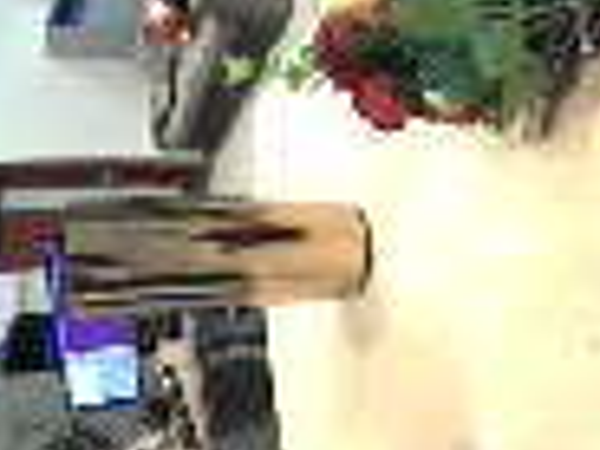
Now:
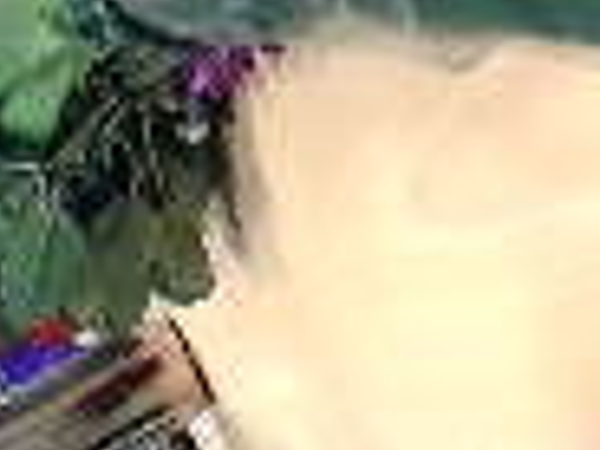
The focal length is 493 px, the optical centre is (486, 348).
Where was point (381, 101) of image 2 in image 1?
out of view
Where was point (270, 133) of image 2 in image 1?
out of view
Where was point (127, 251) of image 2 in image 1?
[530, 81]
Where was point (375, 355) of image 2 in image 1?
out of view
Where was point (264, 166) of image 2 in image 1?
out of view
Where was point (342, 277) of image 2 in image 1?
out of view
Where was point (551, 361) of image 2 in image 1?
out of view
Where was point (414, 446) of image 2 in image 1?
out of view
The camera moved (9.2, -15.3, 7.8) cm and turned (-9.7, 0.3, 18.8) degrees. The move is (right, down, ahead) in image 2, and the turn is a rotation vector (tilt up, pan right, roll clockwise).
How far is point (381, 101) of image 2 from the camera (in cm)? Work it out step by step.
In image 1: out of view, so can't triangulate
Depth ≈ 10.6 cm
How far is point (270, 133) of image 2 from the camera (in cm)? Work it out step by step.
In image 1: out of view, so can't triangulate
Depth ≈ 14.4 cm
